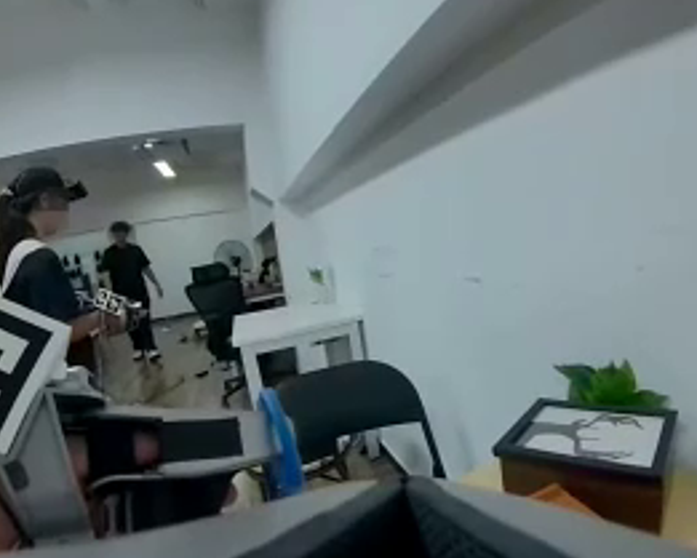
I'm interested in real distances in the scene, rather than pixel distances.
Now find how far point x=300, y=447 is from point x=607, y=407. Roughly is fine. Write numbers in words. seventy-six centimetres
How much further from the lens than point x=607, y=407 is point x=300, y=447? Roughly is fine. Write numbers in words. fifty-two centimetres
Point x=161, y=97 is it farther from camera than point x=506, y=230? yes
